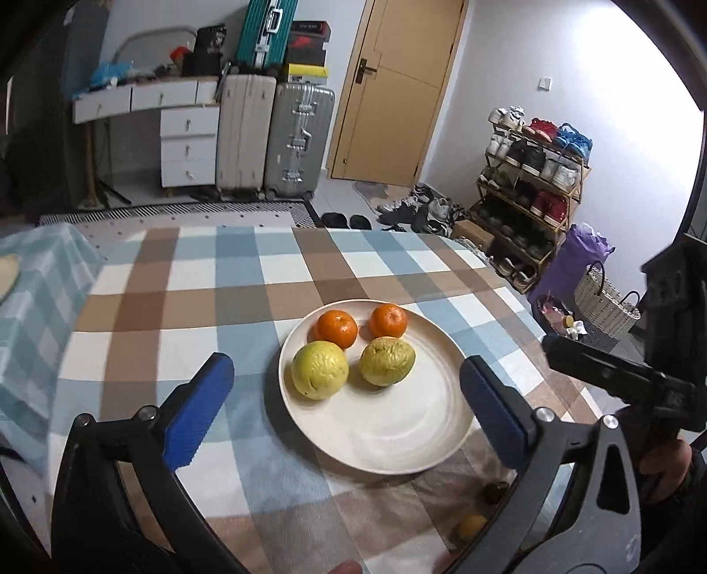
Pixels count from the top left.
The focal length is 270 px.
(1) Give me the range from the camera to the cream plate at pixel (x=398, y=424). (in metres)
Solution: ~0.22 m
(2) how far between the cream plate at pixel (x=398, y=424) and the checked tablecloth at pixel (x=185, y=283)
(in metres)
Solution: ~0.29 m
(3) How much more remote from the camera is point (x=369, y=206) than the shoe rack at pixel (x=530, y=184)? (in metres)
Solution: ~0.57 m
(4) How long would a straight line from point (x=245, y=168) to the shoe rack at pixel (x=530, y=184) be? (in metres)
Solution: ~1.73 m
